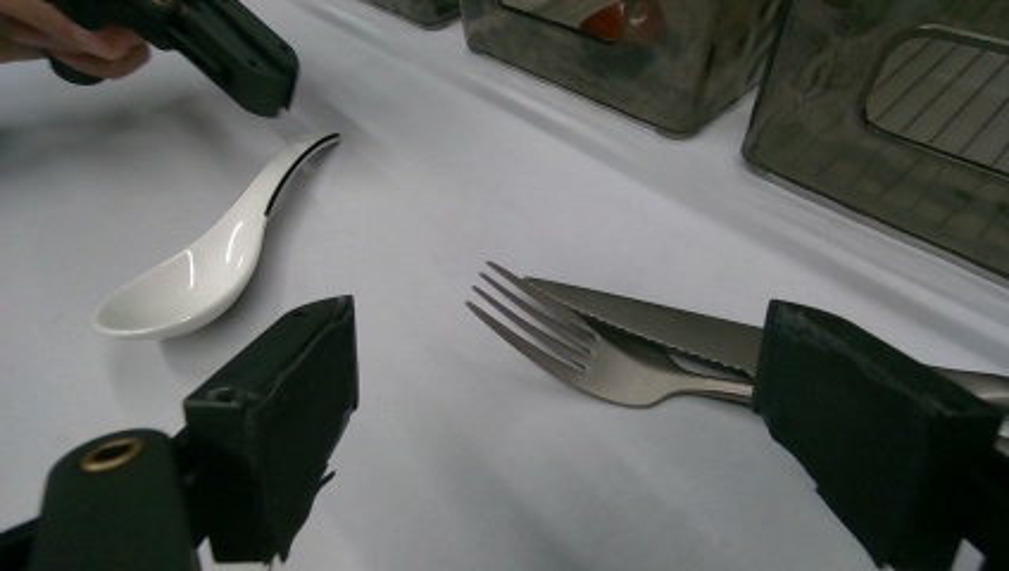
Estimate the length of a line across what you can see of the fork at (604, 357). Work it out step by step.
Actual size ≈ 2.1 cm
Endpoints: (588, 394), (617, 331)
Size in pixels = √((617 − 588)² + (394 − 331)²) = 69 px
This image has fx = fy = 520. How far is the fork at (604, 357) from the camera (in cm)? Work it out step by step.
Distance = focal length × actual size / size in pixels = 520 × 2.1 / 69 = 15.8 cm
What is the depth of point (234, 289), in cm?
17.4
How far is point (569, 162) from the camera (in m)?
0.216
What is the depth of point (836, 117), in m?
0.163
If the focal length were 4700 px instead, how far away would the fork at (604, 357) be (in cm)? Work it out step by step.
Distance = focal length × actual size / size in pixels = 4700 × 2.1 / 69 = 143.0 cm
